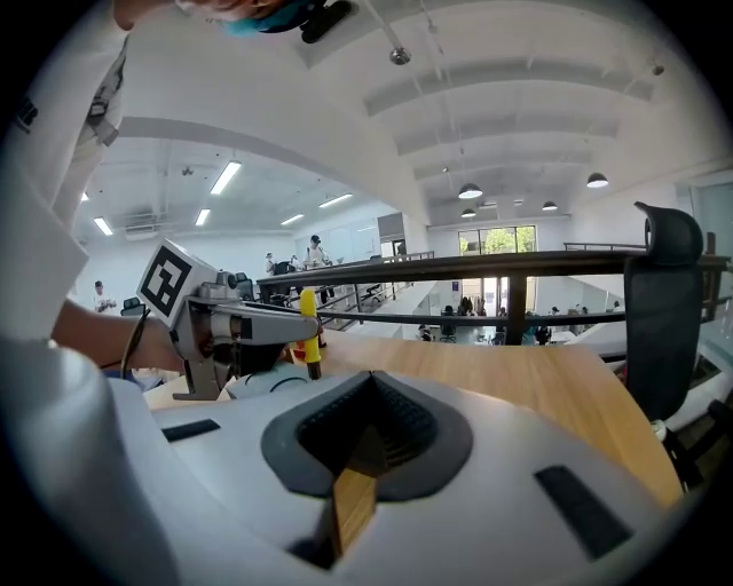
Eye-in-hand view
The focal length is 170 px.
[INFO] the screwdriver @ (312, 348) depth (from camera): 172 mm
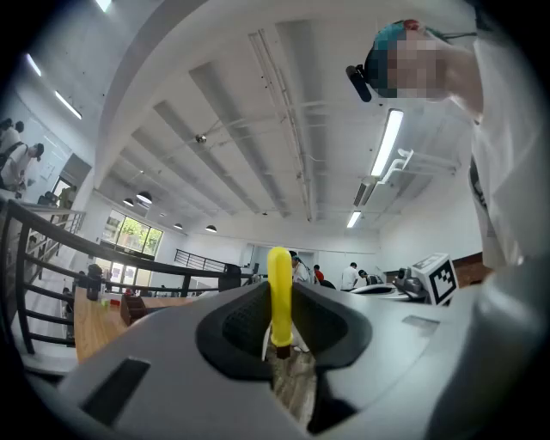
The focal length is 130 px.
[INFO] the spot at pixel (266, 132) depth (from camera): 2372 mm
